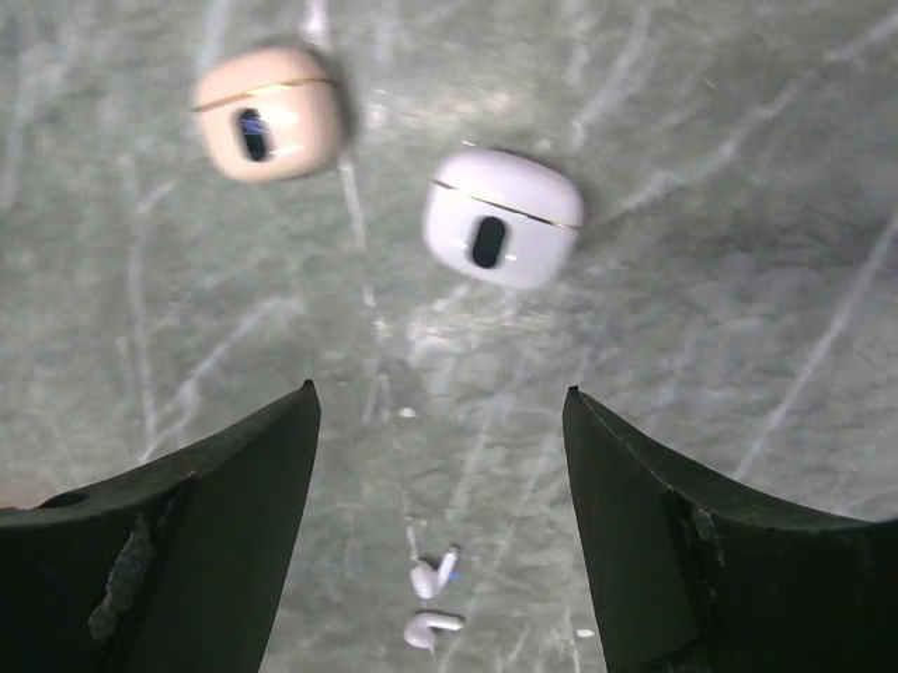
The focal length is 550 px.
Given the white charging case at column 503, row 218 and the earbud at column 428, row 581, return the one closer to the camera.
the white charging case
is the white charging case at column 503, row 218 thinner than 4 centimetres across
no
